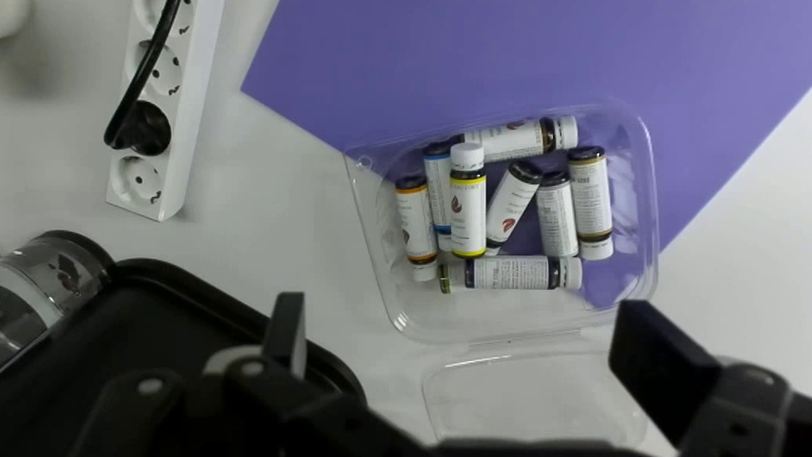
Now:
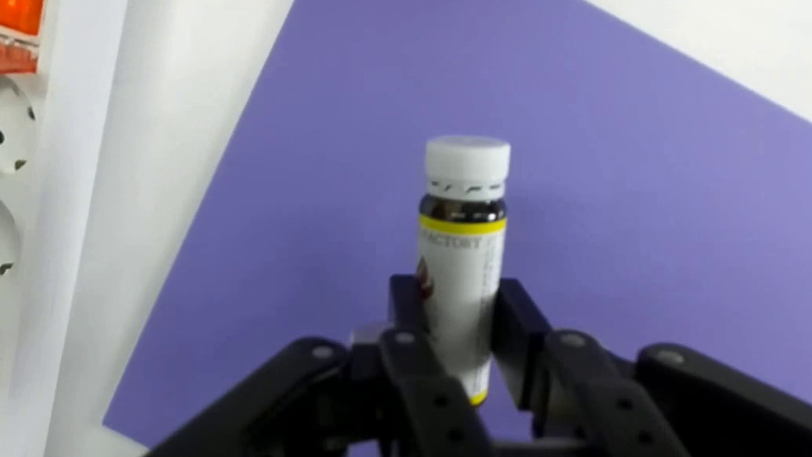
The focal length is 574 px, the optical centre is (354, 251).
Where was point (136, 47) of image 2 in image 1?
out of view
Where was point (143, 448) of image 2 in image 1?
[265, 108]
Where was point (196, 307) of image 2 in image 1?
[303, 8]
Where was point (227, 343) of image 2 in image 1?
[322, 34]
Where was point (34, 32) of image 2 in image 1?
out of view
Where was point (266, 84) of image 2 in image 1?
out of view
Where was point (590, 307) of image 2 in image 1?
[559, 11]
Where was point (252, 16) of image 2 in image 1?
out of view
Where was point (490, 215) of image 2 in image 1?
moved
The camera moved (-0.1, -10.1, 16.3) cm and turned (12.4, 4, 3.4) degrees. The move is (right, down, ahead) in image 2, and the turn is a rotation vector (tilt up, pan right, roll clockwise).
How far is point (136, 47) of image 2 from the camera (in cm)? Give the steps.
Same point in image 1: out of view, so can't triangulate
Depth by eye ≈ 23.4 cm
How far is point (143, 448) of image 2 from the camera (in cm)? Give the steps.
Same point in image 1: (265, 108)
Lens distortion: small
With the camera's turn undone = (265, 108) rotated by (-12.4, -4, -3.4) degrees = (222, 241)
Parallax in y = 241 − 448 = -207 px
Pixels from centre = 241 − 251 = -10 px
Depth = (focal length × move down − pixels from centre × move ahead) ÷ parallax = (574 × (-10.1) − (-10) × 16.3) ÷ (-207) = (-5797.4 − (-163)) ÷ (-207) = -5634.4 ÷ (-207) = 27.2 cm
